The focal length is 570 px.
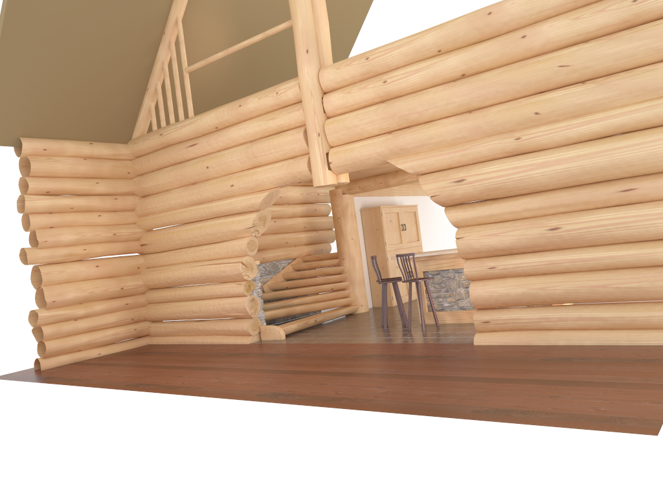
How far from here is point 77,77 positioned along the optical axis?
1089cm

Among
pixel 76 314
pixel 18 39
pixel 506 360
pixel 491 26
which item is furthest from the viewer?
pixel 76 314

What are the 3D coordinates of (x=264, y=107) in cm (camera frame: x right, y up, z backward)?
(-118, 248, -1010)

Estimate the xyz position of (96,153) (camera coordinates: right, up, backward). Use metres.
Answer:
(-4.87, 1.96, -11.87)

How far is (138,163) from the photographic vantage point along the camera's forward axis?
40.6 ft

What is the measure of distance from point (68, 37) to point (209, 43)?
10.2 ft

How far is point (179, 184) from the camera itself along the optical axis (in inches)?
460

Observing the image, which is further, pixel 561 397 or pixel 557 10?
pixel 557 10

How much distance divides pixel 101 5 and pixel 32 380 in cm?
674

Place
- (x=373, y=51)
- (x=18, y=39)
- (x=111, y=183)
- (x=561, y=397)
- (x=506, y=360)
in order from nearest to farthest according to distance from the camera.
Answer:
(x=561, y=397)
(x=506, y=360)
(x=373, y=51)
(x=18, y=39)
(x=111, y=183)

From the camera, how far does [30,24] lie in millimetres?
9767

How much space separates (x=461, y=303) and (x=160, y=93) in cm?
748

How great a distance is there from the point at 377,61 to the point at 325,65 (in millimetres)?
1269

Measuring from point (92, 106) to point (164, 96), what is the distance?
161cm

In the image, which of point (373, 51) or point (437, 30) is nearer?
point (437, 30)

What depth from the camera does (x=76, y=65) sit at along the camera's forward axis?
35.2 ft

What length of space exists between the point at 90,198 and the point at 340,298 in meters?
5.73

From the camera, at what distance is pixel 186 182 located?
11.5m

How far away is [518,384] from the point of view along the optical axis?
18.7 ft

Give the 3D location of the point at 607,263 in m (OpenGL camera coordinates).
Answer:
(3.31, -0.18, -6.87)

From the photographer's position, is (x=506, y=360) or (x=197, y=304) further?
(x=197, y=304)

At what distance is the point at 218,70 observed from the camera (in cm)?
1318

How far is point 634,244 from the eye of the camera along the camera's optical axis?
265 inches
